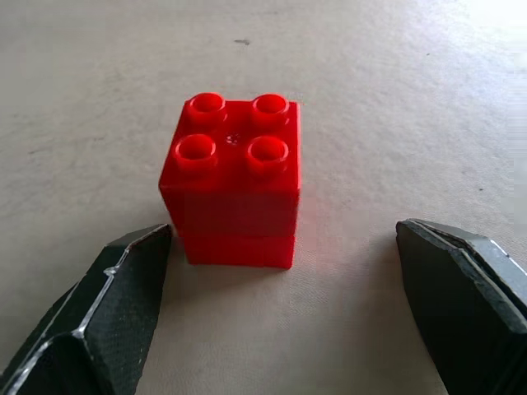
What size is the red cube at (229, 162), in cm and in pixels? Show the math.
True span ≈ 4.6 cm
Opposite edges: (228, 264), (230, 100)
Span in the image = √((230 − 228)² + (264 − 100)²) = 164 px
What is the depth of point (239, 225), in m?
0.081
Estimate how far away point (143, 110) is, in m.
0.142
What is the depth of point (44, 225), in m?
0.108
